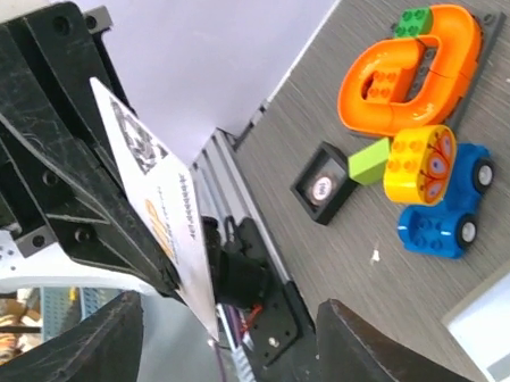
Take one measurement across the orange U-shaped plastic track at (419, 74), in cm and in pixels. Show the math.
Real size: about 14.6 cm
Edge pixels: (345, 124), (480, 34)
Size in pixels = sqrt((480 - 345)^2 + (124 - 34)^2) = 162 px
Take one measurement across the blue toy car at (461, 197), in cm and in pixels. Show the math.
Real size: about 9.3 cm
Edge pixels: (416, 252), (491, 162)
Size in pixels = sqrt((491 - 416)^2 + (252 - 162)^2) = 117 px
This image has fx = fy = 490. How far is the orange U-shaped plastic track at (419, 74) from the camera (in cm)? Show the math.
Distance = focal length * real size / size in pixels = 490 * 14.6 / 162 = 44.2 cm
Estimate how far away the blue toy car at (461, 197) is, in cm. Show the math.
Distance = focal length * real size / size in pixels = 490 * 9.3 / 117 = 38.9 cm
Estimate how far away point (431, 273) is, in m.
0.426
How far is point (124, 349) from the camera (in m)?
0.122
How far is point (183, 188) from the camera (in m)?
0.134
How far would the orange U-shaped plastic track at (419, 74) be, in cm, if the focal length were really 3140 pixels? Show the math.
Distance = focal length * real size / size in pixels = 3140 * 14.6 / 162 = 283.0 cm
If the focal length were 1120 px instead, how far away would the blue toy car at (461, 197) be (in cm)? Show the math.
Distance = focal length * real size / size in pixels = 1120 * 9.3 / 117 = 89.0 cm
